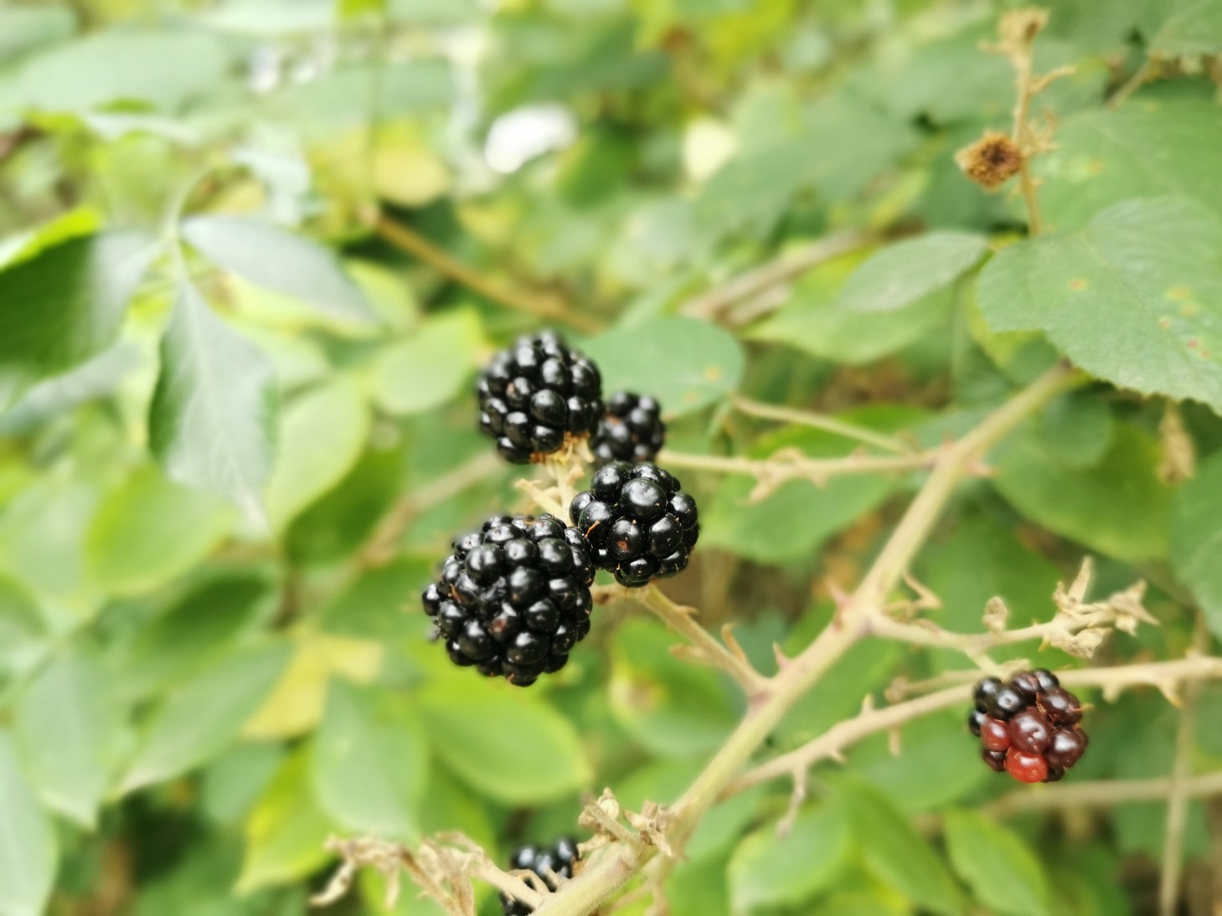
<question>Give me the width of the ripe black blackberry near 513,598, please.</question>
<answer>2.0 cm</answer>
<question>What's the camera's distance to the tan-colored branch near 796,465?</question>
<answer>18.5 cm</answer>
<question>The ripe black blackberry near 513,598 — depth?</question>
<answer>14.4 cm</answer>
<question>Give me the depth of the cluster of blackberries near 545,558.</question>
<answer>14.5 cm</answer>
